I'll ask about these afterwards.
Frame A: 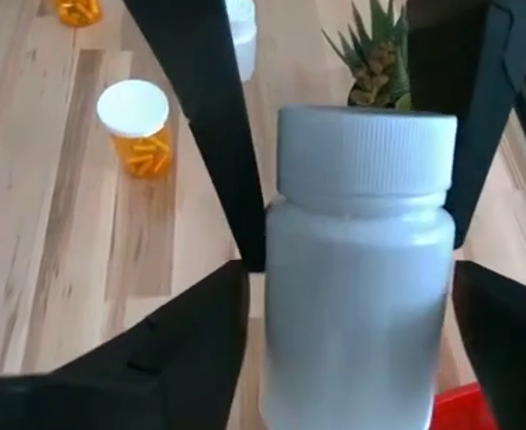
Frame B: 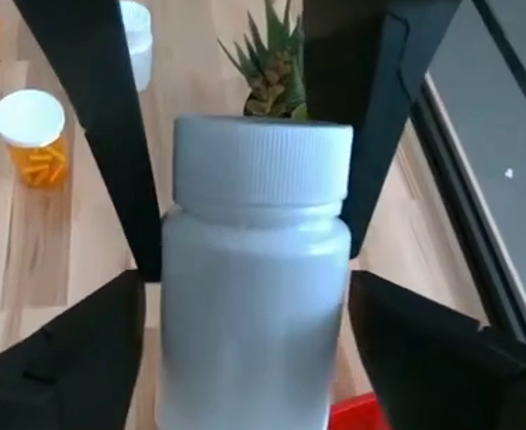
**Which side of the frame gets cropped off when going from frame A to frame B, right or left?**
left

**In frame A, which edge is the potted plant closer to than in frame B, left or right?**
right

